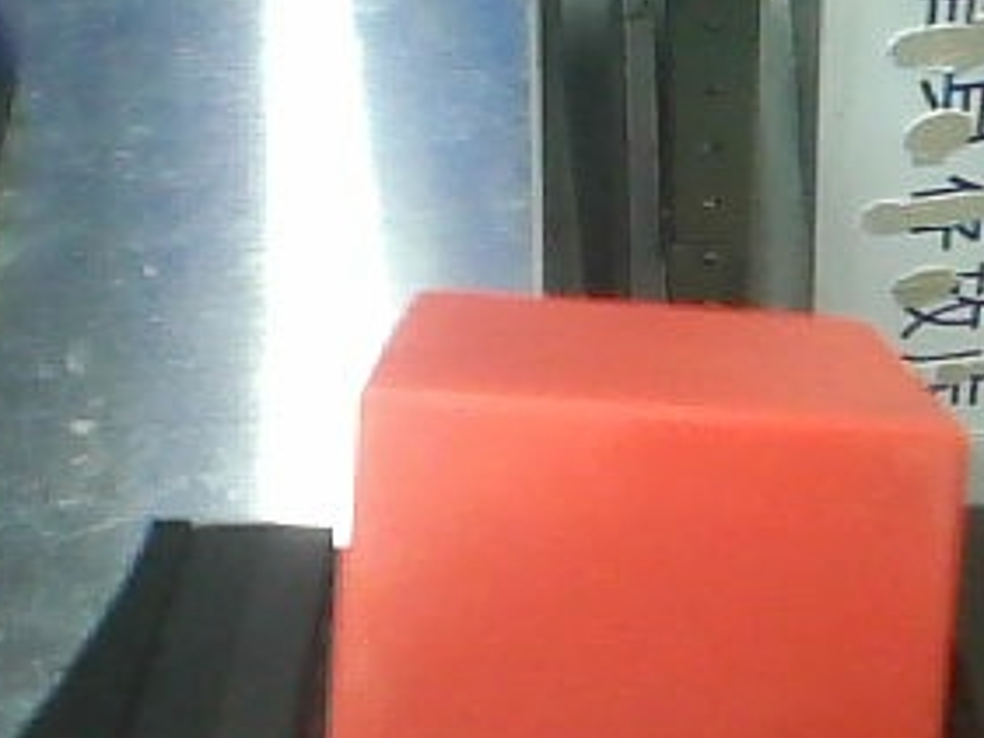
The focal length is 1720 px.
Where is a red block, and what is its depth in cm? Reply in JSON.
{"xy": [646, 571], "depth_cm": 8.9}
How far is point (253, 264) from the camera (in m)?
0.37
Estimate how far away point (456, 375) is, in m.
0.09
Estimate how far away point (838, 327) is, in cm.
11.4
